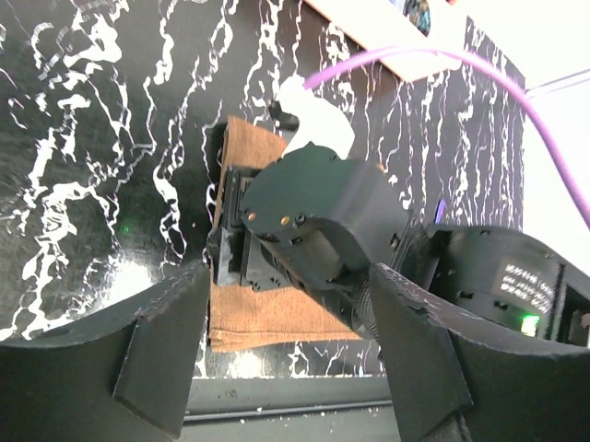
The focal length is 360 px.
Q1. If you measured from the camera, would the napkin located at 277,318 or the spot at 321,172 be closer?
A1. the spot at 321,172

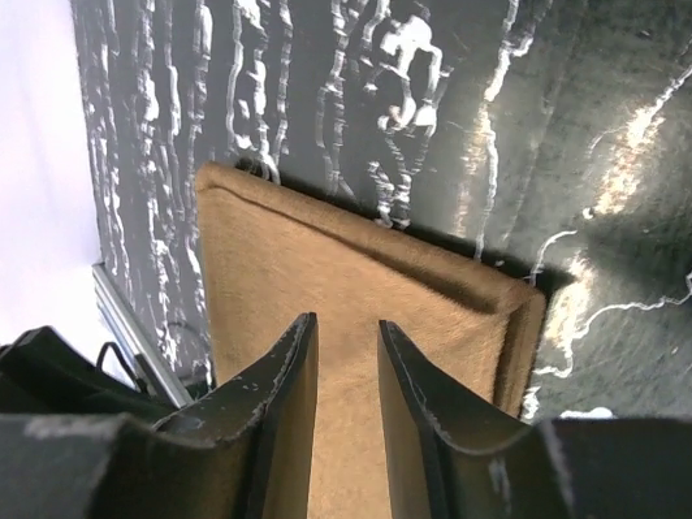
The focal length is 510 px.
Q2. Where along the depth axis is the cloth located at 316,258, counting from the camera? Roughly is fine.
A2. 26 cm

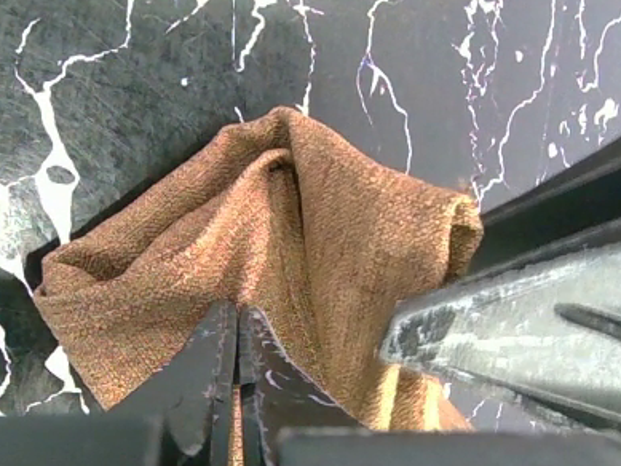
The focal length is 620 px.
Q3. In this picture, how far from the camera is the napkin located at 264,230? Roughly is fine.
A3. 15 cm

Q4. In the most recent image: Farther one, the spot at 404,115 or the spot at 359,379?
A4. the spot at 404,115

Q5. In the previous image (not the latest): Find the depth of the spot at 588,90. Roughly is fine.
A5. 15 cm

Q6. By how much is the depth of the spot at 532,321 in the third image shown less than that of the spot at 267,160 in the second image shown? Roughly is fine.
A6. 17 cm

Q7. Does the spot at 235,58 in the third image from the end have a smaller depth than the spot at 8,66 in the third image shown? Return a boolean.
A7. false

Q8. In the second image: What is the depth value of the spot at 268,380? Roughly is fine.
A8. 9 cm

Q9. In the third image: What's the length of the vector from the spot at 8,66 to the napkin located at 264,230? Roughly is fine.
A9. 7 cm

